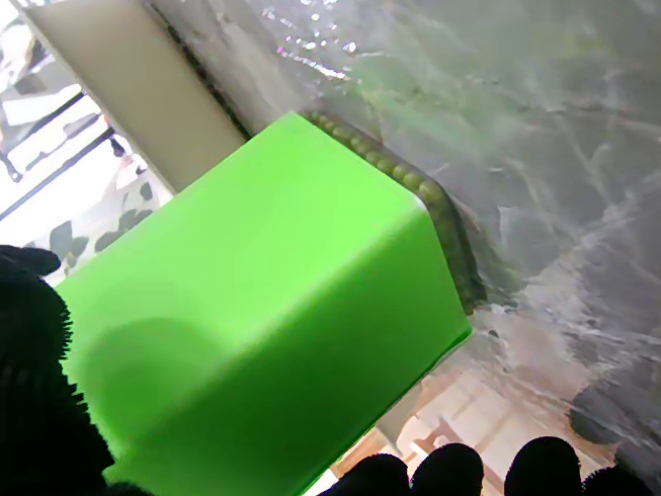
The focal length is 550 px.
How far does the camera sit from the spot at (377, 135)? Roughly is fine.

13 cm

I want to know how far the spot at (453, 62) is from the camera. Roughly is fine.

8 cm

Tell me the distance from the viewpoint to the spot at (265, 324). Roughly is fine.

11 cm

Camera distance of the spot at (612, 307)? Roughly is fine.

9 cm

Between the spot at (453, 62) and the spot at (290, 98), what's the distance? Roughly is fine.

9 cm

